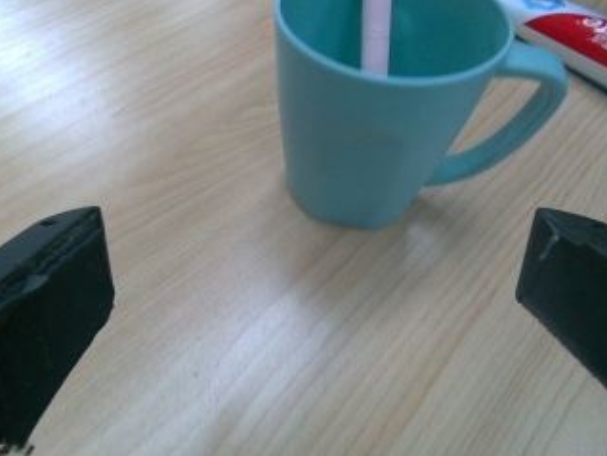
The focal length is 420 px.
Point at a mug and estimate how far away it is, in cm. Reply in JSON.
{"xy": [380, 113], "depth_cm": 14.4}
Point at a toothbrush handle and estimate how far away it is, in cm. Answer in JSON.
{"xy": [378, 33], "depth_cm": 18.2}
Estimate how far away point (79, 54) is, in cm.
29.3
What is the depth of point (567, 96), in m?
0.286
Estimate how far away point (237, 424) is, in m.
0.167
